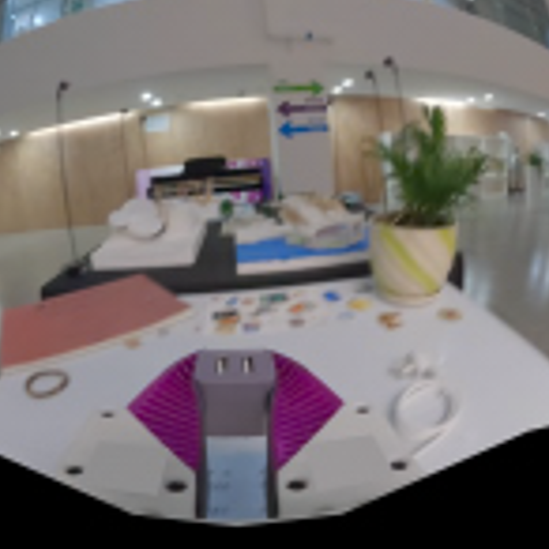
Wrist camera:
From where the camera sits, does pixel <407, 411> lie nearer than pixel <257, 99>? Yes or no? yes
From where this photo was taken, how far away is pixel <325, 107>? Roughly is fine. 3.4 m
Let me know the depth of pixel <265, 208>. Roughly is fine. 1.7 m
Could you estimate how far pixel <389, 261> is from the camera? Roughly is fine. 0.6 m
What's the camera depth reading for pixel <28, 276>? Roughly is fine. 3.1 m
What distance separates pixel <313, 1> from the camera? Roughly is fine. 2.9 m
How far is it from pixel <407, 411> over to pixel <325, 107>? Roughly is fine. 3.7 m
